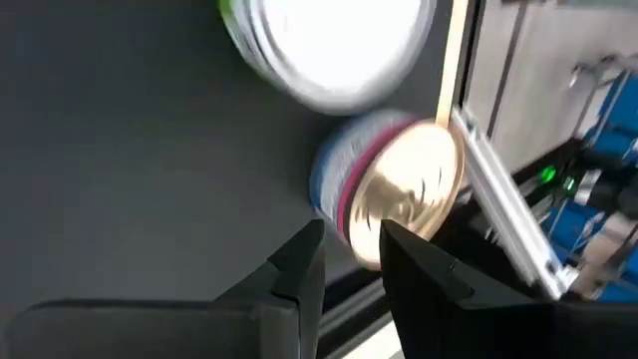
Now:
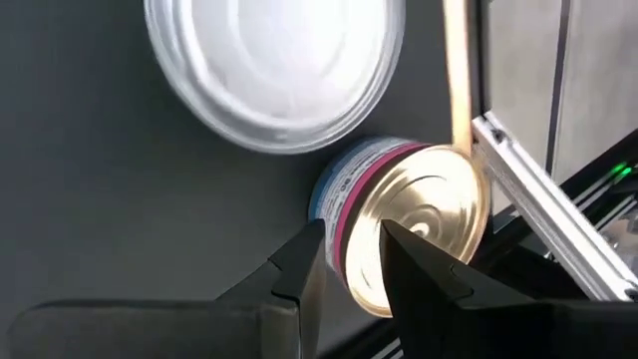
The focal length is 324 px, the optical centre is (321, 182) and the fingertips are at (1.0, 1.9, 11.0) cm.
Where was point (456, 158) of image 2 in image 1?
[445, 136]
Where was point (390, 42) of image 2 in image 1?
[420, 28]
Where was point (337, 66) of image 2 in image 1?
[381, 44]
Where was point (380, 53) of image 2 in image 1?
[412, 34]
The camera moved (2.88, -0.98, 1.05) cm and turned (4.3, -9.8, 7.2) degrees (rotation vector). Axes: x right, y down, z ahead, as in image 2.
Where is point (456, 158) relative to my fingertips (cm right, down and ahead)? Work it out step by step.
In image 1: (445, 136)
Lens distortion: small
With the camera's turn undone = (445, 136) rotated by (-4.3, 9.8, -7.2) degrees = (506, 138)
Shift in x = 506 - 456 = 50 px
Pixels from centre = 506 - 321 = 185 px
Depth = (focal length × move right - pixels from centre × move ahead) / shift = (324 × 2.88 - 185 × 1.05) / 50 = (933.12 - 194.25) / 50 = 738.87 / 50 = 14.8 cm
Right of the camera = (x - centre x) × depth / focal length = (456 - 321) × 14.8 / 324 = 6.2 cm
Down from the camera = (y - centre y) × depth / focal length = (158 - 182) × 14.8 / 324 = -1.1 cm
From the fingertips = (right, down, depth) - fingertips = (6.2, -1.1, 14.8) - (1.0, 1.9, 11.0) = (5.2, -3.0, 3.8) cm
Between the fingers? no
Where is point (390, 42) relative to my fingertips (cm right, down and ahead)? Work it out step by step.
In image 1: (420, 28)
Lens distortion: small
With the camera's turn undone = (420, 28) rotated by (-4.3, 9.8, -7.2) degrees = (460, 33)
Shift in x = 460 - 390 = 70 px
Pixels from centre = 460 - 321 = 139 px
Depth = (focal length × move right - pixels from centre × move ahead) / shift = (324 × 2.88 - 139 × 1.05) / 70 = (933.12 - 145.95) / 70 = 787.17 / 70 = 11.2 cm
Right of the camera = (x - centre x) × depth / focal length = (390 - 321) × 11.2 / 324 = 2.4 cm
Down from the camera = (y - centre y) × depth / focal length = (42 - 182) × 11.2 / 324 = -4.8 cm
From the fingertips = (right, down, depth) - fingertips = (2.4, -4.8, 11.2) - (1.0, 1.9, 11.0) = (1.4, -6.7, 0.2) cm
Between the fingers? no
